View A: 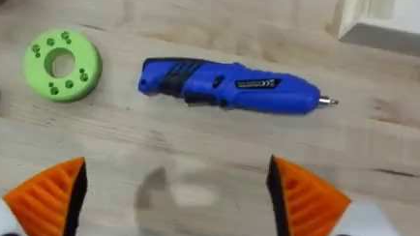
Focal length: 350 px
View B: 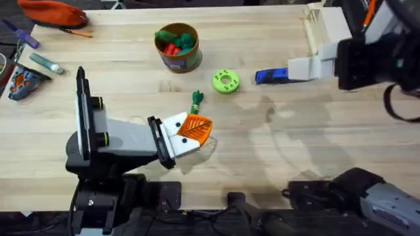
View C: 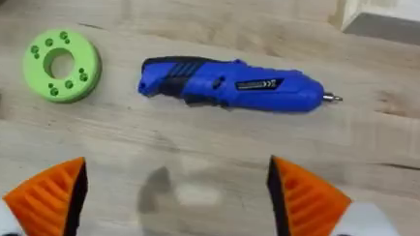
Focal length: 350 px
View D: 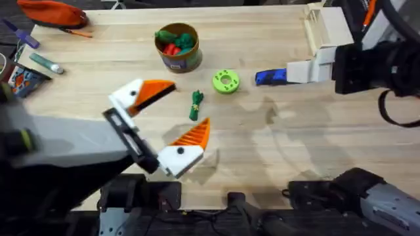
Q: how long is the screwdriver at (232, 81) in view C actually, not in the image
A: 20.1 cm
